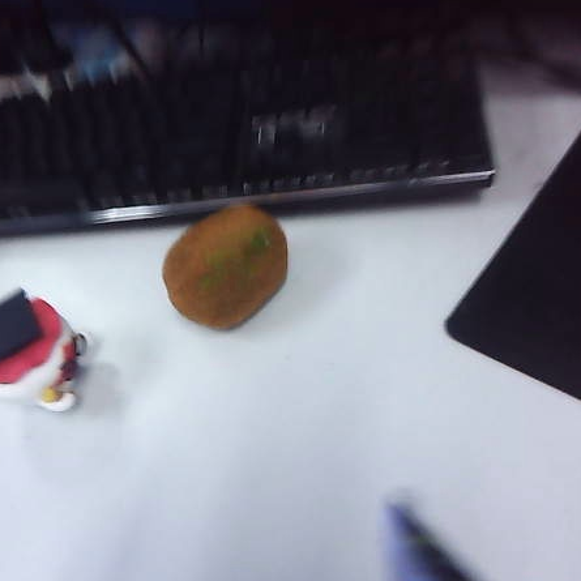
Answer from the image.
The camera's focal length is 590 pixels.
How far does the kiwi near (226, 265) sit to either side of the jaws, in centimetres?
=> 1.0 right
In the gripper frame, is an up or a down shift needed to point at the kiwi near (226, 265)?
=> down
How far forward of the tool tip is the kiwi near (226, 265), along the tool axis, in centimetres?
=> 19.2
